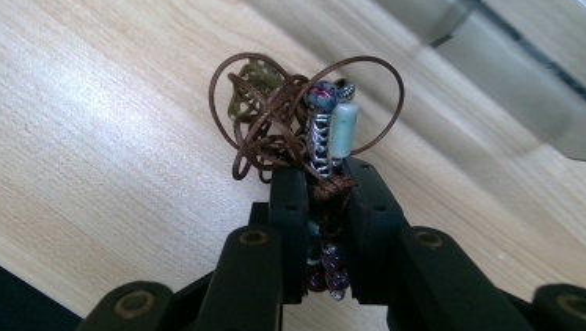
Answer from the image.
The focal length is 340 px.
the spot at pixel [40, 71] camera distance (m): 0.124
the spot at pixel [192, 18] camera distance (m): 0.122
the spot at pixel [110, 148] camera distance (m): 0.127
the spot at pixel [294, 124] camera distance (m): 0.099
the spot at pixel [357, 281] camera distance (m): 0.078
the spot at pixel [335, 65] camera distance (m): 0.105
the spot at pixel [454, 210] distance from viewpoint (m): 0.129
